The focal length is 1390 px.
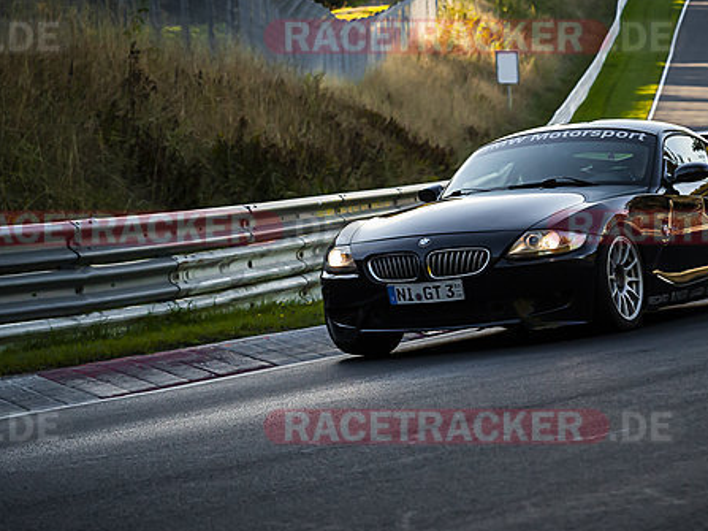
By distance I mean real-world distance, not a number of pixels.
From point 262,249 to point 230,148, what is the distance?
404 cm

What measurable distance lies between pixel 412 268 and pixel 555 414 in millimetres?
2818

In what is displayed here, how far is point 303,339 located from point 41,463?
5.03m

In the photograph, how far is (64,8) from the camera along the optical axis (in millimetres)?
17677

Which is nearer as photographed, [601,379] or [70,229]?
[601,379]

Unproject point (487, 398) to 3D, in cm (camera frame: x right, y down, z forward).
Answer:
(73, 73, 763)

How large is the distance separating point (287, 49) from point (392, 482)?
71.3 feet

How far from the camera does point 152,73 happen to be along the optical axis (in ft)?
60.5

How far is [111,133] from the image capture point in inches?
653

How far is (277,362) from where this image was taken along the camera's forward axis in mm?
10650

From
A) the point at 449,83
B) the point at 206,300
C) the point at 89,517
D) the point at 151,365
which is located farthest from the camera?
the point at 449,83

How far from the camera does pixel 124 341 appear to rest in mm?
11569

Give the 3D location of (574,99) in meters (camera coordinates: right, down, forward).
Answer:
(6.54, -4.95, 41.05)

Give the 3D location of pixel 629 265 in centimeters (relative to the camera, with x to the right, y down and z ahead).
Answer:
(200, 0, 1002)

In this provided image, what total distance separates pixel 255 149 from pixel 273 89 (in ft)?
10.8

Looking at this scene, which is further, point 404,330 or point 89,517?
point 404,330

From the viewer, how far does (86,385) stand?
9.89 metres

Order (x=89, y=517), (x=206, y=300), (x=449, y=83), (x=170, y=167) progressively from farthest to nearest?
1. (x=449, y=83)
2. (x=170, y=167)
3. (x=206, y=300)
4. (x=89, y=517)

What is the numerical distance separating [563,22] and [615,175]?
43.2 metres

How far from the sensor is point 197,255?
13.0m

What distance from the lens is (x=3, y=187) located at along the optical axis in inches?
560

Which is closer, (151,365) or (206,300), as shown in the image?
(151,365)

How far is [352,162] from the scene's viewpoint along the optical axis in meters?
20.0
